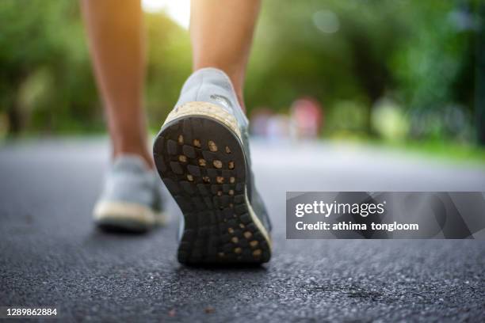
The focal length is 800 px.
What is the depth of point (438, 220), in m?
0.934
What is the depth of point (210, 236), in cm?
85.1
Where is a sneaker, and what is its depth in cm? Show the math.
Position in the image: (211, 174)
Edge pixels: (194, 73), (229, 263)
Size in pixels = √((229 - 194)² + (263 - 73)²) = 193 px
True size ≈ 20.0 cm
Distance = focal length · true size / size in pixels = 800 · 20.0 / 193 = 82.9 cm
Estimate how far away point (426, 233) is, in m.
0.920
